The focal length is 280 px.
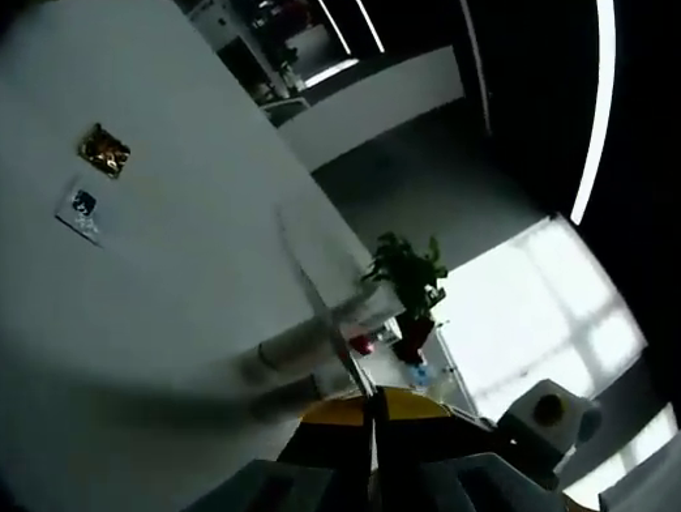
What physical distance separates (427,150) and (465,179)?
2.352 ft

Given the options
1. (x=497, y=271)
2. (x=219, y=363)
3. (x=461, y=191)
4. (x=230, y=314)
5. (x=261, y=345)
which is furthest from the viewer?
(x=461, y=191)

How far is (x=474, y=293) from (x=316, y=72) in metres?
4.70

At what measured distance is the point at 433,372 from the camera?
3.570ft

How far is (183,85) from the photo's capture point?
0.44m

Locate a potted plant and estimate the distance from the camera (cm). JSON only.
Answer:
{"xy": [407, 280], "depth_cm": 102.6}

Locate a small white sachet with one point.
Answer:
(81, 210)

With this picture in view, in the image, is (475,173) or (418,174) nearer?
(475,173)

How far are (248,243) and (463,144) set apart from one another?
11.537 feet

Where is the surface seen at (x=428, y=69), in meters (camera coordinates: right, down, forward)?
(0.907, -2.051, 2.411)

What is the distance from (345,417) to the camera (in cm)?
8.5

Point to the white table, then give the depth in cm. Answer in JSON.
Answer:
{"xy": [176, 293], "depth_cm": 24.8}

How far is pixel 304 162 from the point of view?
9.959 ft

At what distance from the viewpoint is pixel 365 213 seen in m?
3.25

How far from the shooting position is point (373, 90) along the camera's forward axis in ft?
8.28

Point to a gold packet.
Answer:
[105,149]

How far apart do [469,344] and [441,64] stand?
9.620 feet

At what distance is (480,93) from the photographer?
2.46 metres

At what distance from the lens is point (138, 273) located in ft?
0.69

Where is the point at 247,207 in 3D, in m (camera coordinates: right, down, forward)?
(-0.179, -0.093, 0.503)
